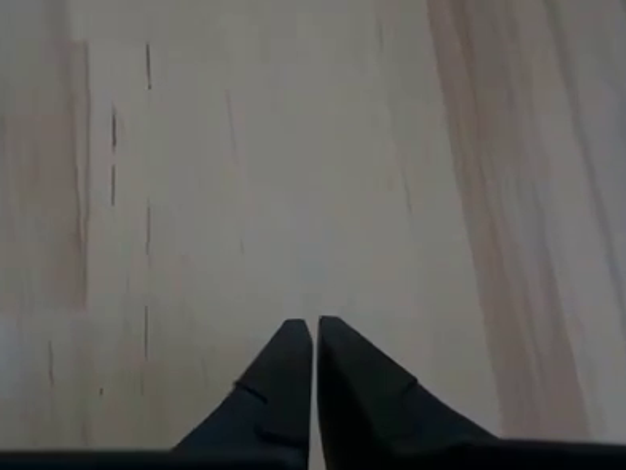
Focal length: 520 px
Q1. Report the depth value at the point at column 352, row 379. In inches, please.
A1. Approximately 3.0 inches.

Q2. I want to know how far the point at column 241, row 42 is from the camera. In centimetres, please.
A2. 15.3 centimetres.

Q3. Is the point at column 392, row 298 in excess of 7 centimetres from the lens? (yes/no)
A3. Yes

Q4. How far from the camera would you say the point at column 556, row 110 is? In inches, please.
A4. About 7.2 inches from the camera.

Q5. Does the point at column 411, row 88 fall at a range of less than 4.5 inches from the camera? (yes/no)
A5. No

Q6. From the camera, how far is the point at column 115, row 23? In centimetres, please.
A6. Approximately 14.2 centimetres.

